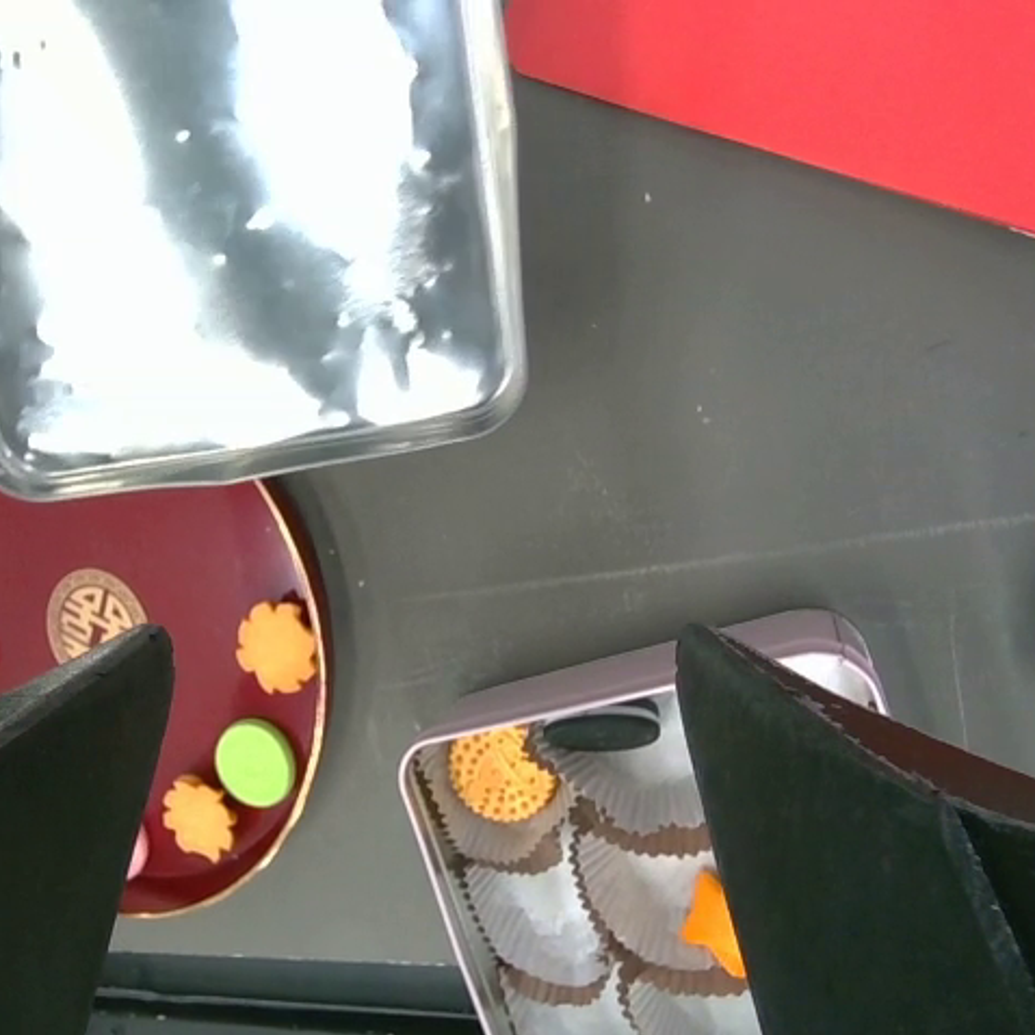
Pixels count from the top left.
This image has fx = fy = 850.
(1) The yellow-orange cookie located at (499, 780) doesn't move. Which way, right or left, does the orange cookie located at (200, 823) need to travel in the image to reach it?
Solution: Right
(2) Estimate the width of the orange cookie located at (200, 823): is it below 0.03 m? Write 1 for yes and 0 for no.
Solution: 0
